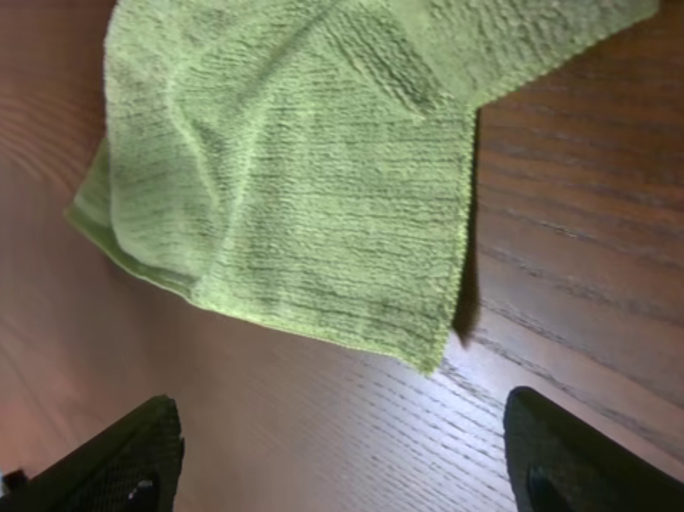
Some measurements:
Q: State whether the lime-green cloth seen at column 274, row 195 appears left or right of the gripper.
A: left
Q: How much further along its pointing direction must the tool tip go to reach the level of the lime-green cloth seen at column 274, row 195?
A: ~5.8in
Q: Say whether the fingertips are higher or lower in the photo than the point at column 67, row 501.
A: higher
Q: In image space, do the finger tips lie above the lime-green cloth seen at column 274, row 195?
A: no
